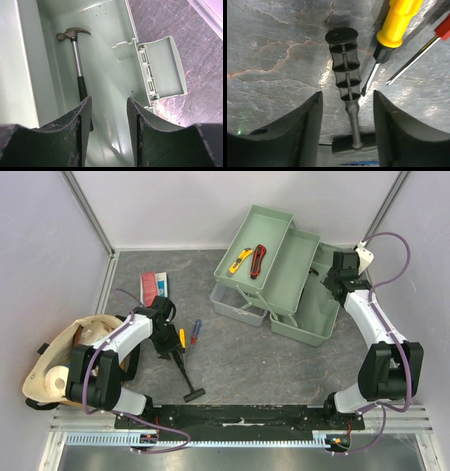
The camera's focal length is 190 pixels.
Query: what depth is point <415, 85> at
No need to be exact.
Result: 0.20 m
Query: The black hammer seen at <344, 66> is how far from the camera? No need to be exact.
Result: 0.15 m
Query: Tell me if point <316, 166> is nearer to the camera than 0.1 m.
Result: Nope
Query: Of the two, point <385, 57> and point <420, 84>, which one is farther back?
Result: Point <420, 84>
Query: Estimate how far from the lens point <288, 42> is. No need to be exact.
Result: 0.15 m
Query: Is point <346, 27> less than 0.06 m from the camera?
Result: Nope
